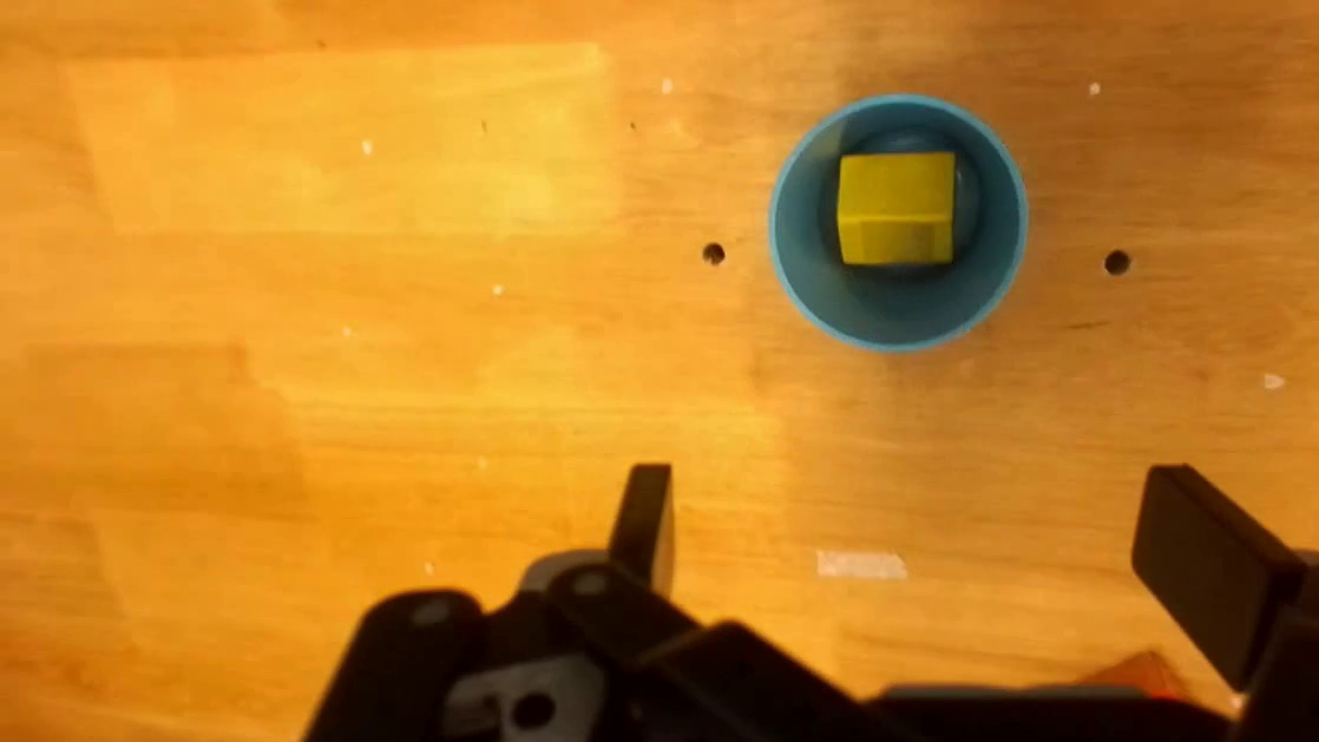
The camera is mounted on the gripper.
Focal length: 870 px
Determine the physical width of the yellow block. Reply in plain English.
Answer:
Maybe 4.3 centimeters.
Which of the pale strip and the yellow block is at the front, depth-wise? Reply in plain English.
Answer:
Pretty sure it's the yellow block.
